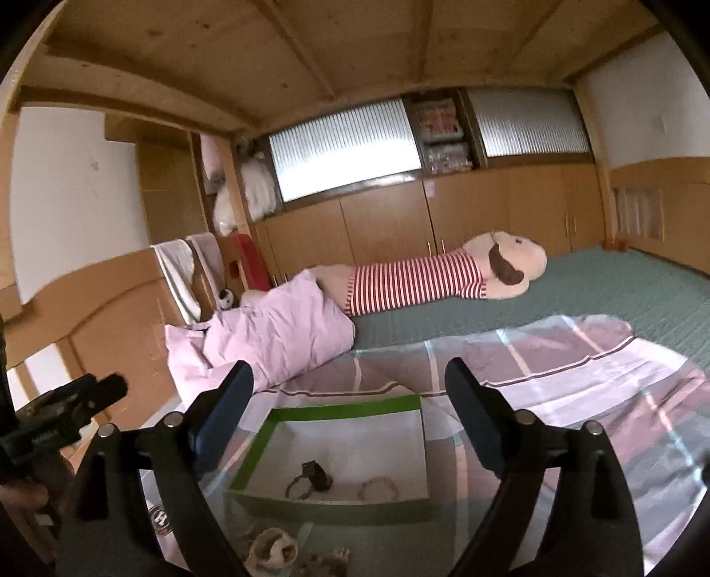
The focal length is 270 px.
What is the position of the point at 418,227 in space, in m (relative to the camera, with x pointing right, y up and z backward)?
(0.303, 0.276, -1.178)

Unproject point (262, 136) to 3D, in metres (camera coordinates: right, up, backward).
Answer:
(-0.465, 0.801, -1.215)

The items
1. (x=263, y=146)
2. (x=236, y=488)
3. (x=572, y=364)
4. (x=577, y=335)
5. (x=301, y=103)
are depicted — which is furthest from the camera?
(x=263, y=146)

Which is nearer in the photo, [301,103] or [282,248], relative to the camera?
[301,103]

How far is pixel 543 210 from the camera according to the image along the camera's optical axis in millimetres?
1045

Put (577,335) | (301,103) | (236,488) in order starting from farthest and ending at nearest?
1. (301,103)
2. (577,335)
3. (236,488)

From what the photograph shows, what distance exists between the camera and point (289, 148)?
48.16 inches

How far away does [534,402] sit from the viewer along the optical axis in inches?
14.83

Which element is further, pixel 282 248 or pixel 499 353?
pixel 282 248

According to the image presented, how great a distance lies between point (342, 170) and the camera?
1.225m

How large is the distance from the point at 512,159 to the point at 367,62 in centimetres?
80.2

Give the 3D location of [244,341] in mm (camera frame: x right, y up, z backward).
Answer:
(-285, -141, -686)

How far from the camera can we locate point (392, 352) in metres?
0.713

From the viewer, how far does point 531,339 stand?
551 millimetres

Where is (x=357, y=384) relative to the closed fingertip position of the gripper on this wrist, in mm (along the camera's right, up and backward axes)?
(14, -186, -486)

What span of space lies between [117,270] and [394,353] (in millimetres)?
785

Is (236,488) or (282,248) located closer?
(236,488)

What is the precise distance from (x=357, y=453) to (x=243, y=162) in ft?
4.493

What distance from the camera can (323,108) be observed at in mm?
1045

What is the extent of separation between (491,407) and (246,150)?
1.506 meters

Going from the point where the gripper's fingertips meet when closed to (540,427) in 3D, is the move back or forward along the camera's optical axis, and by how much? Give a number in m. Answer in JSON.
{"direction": "back", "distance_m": 0.067}

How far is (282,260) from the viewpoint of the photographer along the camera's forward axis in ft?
4.308

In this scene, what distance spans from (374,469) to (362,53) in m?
1.168

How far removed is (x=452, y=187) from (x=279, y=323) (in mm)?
926

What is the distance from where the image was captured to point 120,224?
1.466 metres

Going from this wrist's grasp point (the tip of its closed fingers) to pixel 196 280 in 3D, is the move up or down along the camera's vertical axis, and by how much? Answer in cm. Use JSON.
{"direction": "up", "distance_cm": 6.8}

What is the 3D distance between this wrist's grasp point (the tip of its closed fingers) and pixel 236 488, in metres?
0.343
